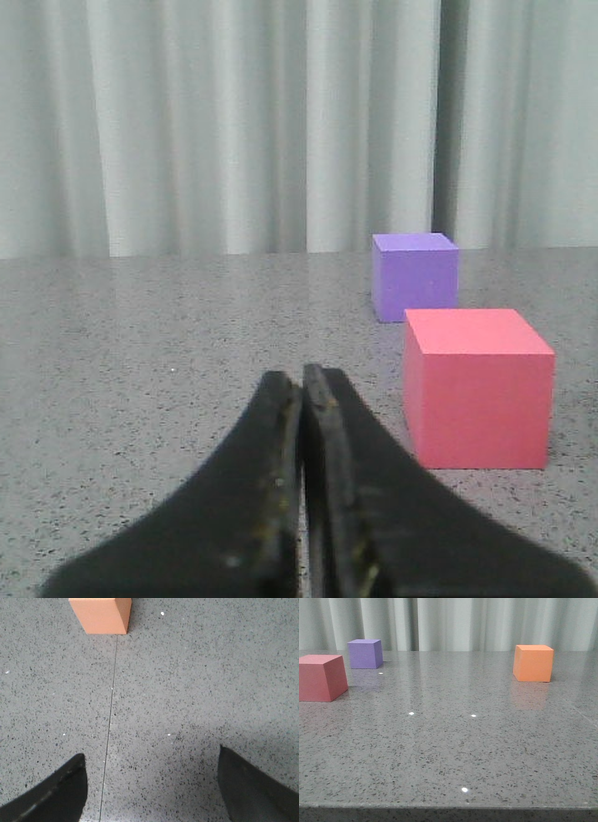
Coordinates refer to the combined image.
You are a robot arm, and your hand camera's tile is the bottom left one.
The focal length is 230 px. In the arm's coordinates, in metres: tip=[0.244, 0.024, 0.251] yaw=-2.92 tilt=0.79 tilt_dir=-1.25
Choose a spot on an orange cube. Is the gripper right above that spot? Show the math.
Orange cube: at (99, 613)
Going straight down, the gripper lands at: (166, 789)
Gap right in the picture ≈ -0.076 m
Gap up in the picture ≈ 0.214 m
Picture right, in the arm's axes = (cos(yaw), sin(yaw)) = (cos(-2.92), sin(-2.92)) = (-0.976, -0.220)
Picture up, in the arm's axes = (-sin(yaw), cos(yaw)) = (0.220, -0.976)
Move = gap right * picture right + gap up * picture up = -0.076 * (-0.976, -0.220) + 0.214 * (0.220, -0.976) = (0.121, -0.192) m
Goal = tip + move = (0.244, 0.024) + (0.121, -0.192) = (0.365, -0.168) m
Length of the move = sqrt(0.121^2 + (-0.192)^2) = 0.227 m
Lined up (within 0.02 m)? 0.227 >= 0.02, so no
